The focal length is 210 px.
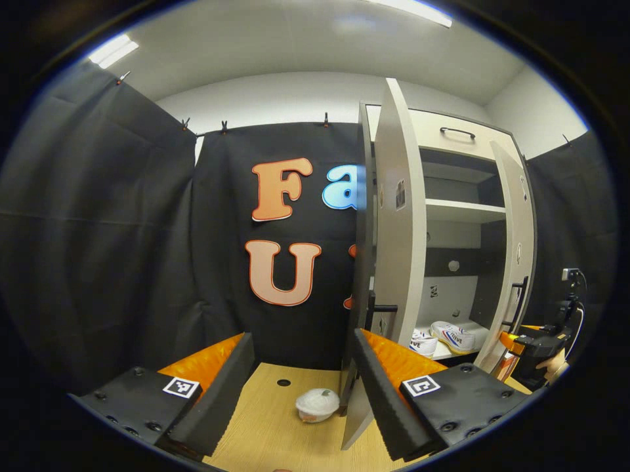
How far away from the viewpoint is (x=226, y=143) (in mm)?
902

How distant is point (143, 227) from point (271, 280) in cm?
57.3

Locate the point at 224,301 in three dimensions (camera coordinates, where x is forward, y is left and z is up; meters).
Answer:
(0.844, 0.405, -0.341)

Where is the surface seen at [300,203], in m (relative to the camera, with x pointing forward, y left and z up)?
(0.845, 0.060, 0.151)

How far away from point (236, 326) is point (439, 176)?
1.13 metres

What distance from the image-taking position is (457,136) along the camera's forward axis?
42.8 centimetres

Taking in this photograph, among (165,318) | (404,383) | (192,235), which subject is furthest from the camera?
(192,235)

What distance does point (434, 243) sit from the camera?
0.69 meters

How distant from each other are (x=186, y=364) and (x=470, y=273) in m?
0.91

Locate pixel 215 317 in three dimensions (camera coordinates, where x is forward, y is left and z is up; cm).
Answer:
(80.6, 44.5, -42.2)

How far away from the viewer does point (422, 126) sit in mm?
443

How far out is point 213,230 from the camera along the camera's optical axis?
2.780 ft

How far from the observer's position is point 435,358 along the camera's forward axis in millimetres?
405

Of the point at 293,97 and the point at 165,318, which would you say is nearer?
the point at 165,318

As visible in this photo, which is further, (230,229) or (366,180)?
(230,229)

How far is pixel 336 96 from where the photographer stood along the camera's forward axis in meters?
0.99

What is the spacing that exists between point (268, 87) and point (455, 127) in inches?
46.75

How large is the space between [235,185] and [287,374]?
102.5cm

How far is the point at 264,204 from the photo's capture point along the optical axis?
2.818 ft

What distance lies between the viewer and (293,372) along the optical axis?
2.580ft

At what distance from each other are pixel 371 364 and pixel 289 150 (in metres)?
0.97

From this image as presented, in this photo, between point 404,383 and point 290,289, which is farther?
point 290,289

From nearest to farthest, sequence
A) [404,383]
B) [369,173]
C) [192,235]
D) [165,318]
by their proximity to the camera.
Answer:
[404,383], [369,173], [165,318], [192,235]
